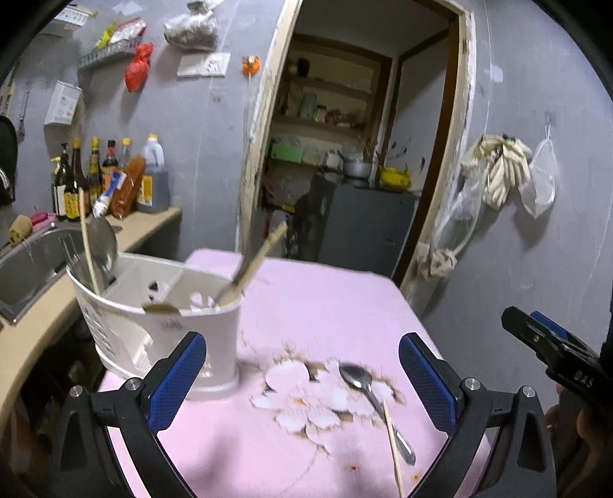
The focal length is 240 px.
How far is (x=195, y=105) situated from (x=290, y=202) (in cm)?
141.4

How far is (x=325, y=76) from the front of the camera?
153.6 centimetres

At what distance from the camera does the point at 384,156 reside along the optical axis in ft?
5.420

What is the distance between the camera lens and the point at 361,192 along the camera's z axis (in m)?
1.105

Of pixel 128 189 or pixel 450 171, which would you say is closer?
pixel 128 189

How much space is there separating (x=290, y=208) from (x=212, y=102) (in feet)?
4.399

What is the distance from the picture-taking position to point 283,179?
73.36 inches

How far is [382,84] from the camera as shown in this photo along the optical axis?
4.823 ft

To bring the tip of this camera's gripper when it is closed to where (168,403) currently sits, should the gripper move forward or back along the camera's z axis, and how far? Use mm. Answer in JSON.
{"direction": "back", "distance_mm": 67}

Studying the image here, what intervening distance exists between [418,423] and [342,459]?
110 millimetres

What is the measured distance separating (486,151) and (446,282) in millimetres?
559

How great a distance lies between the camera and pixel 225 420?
19.4cm

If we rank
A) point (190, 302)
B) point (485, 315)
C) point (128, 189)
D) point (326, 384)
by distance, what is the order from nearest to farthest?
1. point (190, 302)
2. point (326, 384)
3. point (128, 189)
4. point (485, 315)

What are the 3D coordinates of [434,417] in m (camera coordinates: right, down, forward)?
(0.048, 0.055, 0.063)

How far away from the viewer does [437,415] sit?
2.43 inches

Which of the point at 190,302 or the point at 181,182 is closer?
the point at 190,302

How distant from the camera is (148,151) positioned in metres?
0.546

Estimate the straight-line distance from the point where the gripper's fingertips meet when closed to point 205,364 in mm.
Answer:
116

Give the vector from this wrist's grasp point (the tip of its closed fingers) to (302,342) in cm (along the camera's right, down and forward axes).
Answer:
(-0.1, 7.0, 18.5)

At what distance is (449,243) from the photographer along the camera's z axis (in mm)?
800

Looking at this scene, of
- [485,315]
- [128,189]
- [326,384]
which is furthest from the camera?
[485,315]

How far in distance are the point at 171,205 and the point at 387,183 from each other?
44.06 inches

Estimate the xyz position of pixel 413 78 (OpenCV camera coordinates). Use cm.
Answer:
(79.3, -135.1, 114.1)

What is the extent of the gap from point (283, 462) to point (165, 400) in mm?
169

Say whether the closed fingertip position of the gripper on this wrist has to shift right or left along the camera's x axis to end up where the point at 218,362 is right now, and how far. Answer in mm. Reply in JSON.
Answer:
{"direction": "left", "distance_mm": 77}

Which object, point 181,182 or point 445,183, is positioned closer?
point 181,182

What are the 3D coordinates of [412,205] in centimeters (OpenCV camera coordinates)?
(61.1, -34.1, 118.7)
